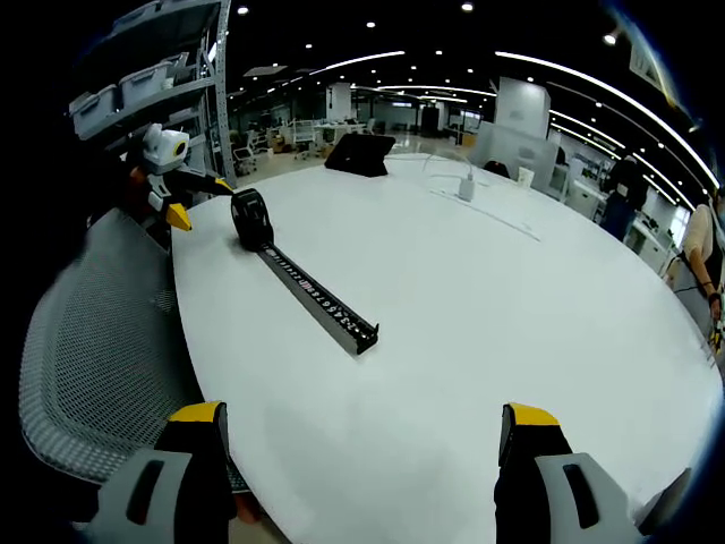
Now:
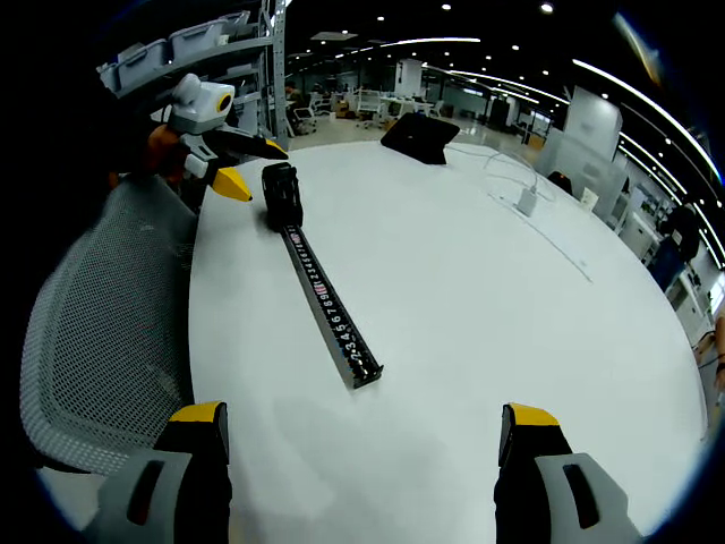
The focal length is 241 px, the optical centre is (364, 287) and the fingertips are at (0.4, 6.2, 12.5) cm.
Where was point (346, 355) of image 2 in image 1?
[343, 327]
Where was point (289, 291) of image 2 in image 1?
[275, 298]
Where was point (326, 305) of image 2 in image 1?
[314, 295]
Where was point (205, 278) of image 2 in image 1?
[193, 298]
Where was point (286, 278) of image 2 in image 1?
[269, 287]
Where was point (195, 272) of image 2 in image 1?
[181, 295]
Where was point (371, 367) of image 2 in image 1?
[368, 332]
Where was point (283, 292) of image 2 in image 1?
[270, 300]
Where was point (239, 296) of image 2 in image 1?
[228, 310]
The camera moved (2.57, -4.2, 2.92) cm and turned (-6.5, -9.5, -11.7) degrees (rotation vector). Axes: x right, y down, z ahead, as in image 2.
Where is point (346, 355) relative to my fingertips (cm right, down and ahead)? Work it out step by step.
In image 1: (343, 327)
Lens distortion: small
Corrected for the turn = (343, 327) rotated by (6.5, 9.5, 11.7) degrees = (378, 298)
Parallax in y = 298 - 355 = -57 px
Pixels from centre = 298 - 287 = 11 px
Depth = (focal length × move down - pixels from centre × move ahead) / parallax = (241 × (-4.2) - 11 × 2.92) / (-57) = (-1012.2 - 32.12) / (-57) = -1044.32 / (-57) = 18.3 cm
Right of the camera ≈ -1.4 cm
Down from the camera ≈ 5.3 cm
From the fingertips = (right, down, depth) - fingertips = (-1.4, 5.3, 18.3) - (0.4, 6.2, 12.5) = (-1.8, -0.9, 5.8) cm
Would the fingertips close on that exact spot? no
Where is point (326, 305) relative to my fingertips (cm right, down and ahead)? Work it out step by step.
In image 1: (314, 295)
Lens distortion: small
Corrected for the turn = (314, 295) rotated by (6.5, 9.5, 11.7) degrees = (356, 262)
Parallax in y = 262 - 305 = -43 px
Pixels from centre = 262 - 287 = -25 px
Depth = (focal length × move down - pixels from centre × move ahead) / parallax = (241 × (-4.2) - (-25) × 2.92) / (-43) = (-1012.2 - (-73)) / (-43) = -939.2 / (-43) = 21.8 cm
Right of the camera = (x - centre x) × depth / focal length = (326 - 364) × 21.8 / 241 = -3.4 cm
Down from the camera = (y - centre y) × depth / focal length = (305 - 287) × 21.8 / 241 = 1.6 cm
From the fingertips = (right, down, depth) - fingertips = (-3.4, 1.6, 21.8) - (0.4, 6.2, 12.5) = (-3.8, -4.6, 9.3) cm
Would the fingertips close on that exact spot? no
